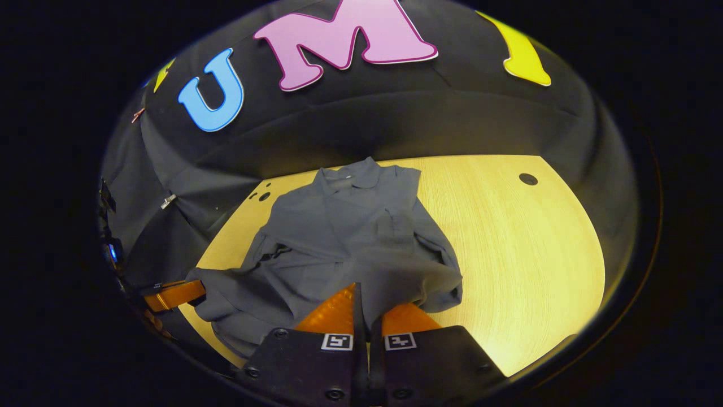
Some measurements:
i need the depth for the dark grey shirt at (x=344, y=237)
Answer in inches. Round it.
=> 12 in
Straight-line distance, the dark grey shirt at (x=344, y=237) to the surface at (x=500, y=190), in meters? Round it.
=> 0.35 m
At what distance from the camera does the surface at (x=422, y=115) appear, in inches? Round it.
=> 14 in
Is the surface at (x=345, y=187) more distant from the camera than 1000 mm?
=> no
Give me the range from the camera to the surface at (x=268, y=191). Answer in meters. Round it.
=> 0.60 m
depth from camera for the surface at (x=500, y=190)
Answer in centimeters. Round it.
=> 32 cm
